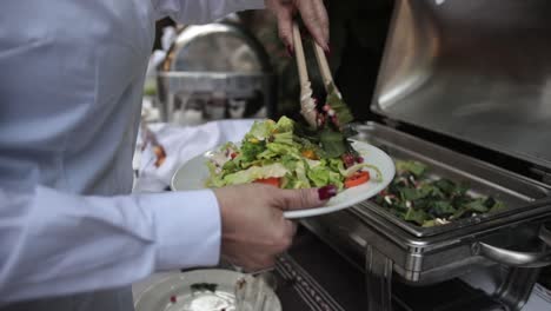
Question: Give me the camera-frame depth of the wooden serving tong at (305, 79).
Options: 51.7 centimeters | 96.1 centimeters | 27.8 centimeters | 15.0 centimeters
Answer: 96.1 centimeters

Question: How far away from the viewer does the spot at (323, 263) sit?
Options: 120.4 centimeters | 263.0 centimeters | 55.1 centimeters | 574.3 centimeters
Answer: 120.4 centimeters

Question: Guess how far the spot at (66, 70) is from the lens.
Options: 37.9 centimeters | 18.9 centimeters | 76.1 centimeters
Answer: 76.1 centimeters

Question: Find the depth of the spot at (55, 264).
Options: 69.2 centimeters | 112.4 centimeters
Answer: 69.2 centimeters

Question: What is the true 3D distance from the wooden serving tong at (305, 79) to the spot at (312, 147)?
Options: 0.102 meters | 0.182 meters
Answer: 0.102 meters

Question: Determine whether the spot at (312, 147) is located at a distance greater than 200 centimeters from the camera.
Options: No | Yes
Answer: No

